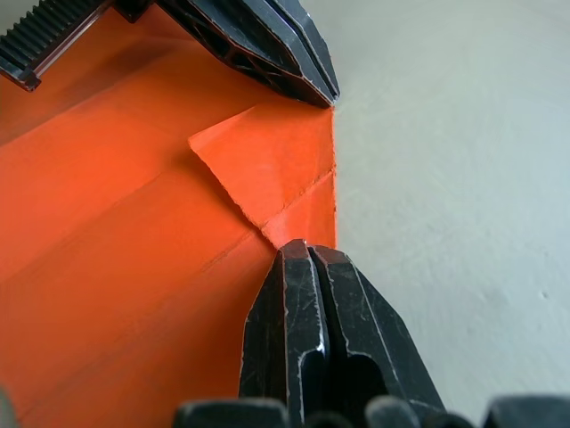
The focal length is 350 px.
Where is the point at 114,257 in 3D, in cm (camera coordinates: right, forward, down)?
(-5.2, 10.4, 1.4)

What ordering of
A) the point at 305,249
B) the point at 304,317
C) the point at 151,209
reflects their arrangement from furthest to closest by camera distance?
1. the point at 151,209
2. the point at 305,249
3. the point at 304,317

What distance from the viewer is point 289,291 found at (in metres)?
0.07

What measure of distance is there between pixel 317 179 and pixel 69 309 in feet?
0.28

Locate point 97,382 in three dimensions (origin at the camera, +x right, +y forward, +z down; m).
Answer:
(-0.049, 0.089, 0.044)

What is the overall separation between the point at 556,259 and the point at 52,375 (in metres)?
0.14

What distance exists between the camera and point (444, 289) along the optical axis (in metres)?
0.10

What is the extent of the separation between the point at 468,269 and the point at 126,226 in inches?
4.13

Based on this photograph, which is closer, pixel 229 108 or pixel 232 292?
pixel 232 292

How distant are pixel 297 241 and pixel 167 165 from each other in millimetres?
58

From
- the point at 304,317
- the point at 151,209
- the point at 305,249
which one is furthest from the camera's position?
the point at 151,209

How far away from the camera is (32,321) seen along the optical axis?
96mm

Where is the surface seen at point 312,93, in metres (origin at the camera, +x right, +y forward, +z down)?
(0.010, 0.125, -0.043)

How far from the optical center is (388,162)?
0.12m

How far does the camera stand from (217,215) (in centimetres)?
11.0

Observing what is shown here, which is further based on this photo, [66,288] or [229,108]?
[229,108]

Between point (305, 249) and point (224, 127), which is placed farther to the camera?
point (224, 127)

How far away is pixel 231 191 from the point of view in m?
0.11

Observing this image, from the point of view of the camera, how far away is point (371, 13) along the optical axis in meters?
0.15

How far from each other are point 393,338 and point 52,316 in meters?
0.09

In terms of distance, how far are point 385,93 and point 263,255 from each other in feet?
0.26

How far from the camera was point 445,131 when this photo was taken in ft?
0.41

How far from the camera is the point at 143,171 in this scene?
0.12 meters
